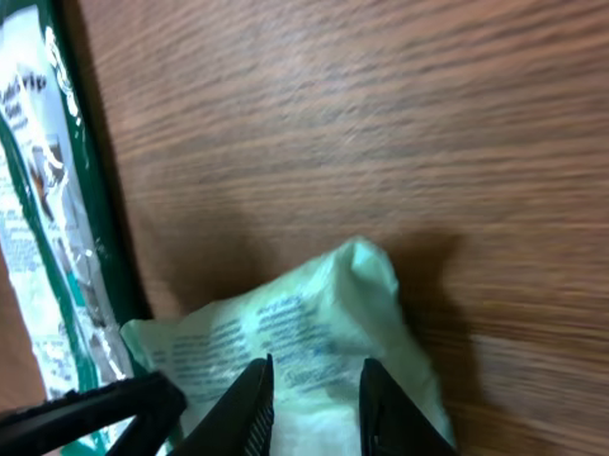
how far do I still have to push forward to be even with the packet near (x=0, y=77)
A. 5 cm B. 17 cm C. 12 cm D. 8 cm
C

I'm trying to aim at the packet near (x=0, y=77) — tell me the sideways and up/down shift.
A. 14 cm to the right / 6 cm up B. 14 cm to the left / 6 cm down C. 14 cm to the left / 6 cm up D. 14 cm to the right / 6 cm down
C

